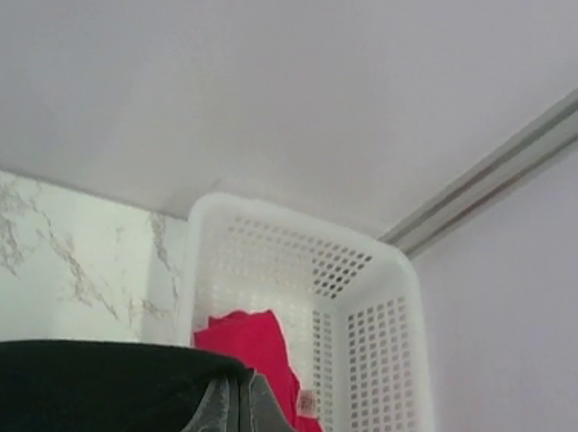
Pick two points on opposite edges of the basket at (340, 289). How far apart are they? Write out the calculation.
Real span ≈ 29.8 cm
Opposite edges: (189, 217), (432, 410)
Span in the image = √((432 - 189)² + (410 - 217)²) = 310 px
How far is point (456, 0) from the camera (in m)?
0.405
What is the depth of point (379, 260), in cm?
64.5
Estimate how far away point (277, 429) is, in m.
0.104
